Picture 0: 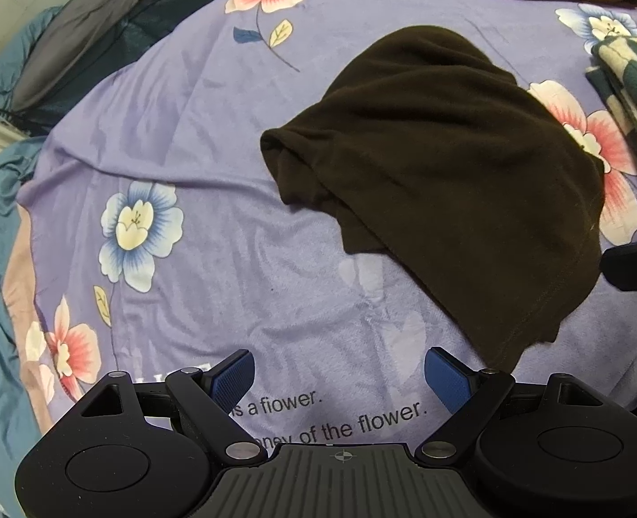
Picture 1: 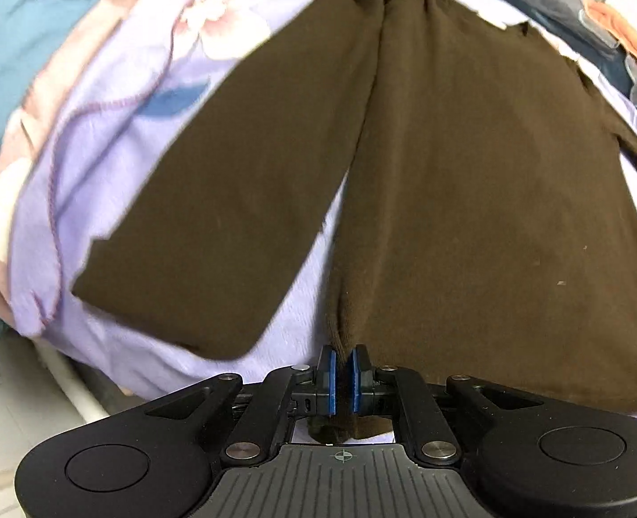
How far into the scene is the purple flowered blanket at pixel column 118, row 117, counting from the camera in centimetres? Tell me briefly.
17.1 cm or so.
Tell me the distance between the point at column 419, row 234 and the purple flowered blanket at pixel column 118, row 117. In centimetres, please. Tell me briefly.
Somewhere around 20.8 cm.
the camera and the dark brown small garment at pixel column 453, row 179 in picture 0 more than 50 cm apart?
No
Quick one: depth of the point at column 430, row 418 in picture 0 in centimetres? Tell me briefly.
I'd estimate 20.5 cm.
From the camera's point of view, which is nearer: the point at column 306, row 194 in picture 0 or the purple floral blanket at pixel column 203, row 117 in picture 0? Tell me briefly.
The point at column 306, row 194 in picture 0 is nearer the lens.
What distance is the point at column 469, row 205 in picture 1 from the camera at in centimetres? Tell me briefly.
Close to 21.5 cm.
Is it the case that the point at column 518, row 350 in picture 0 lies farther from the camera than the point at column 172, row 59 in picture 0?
No
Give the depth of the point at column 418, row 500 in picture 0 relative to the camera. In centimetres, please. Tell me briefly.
The depth is 4.5 cm.
